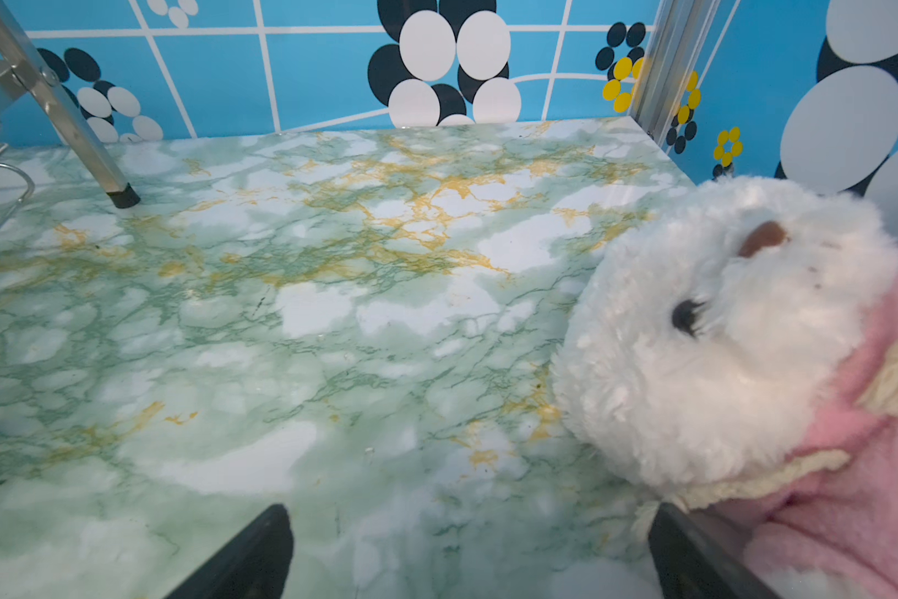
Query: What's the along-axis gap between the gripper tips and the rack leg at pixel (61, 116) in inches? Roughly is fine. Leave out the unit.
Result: 8
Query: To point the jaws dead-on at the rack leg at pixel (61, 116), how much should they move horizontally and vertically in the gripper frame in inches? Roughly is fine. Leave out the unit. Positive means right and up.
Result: -10, 3
